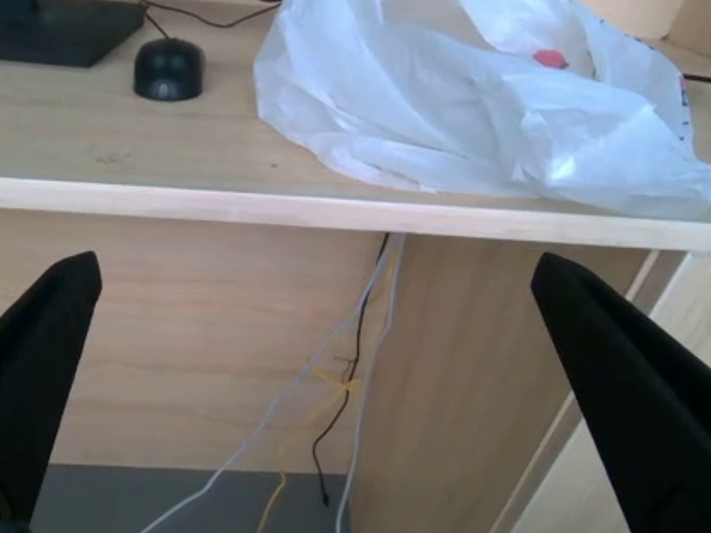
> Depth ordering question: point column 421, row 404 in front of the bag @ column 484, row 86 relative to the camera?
Nope
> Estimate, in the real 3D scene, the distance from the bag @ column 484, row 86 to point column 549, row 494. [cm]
37.0 cm
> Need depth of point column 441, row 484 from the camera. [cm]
67.1 cm
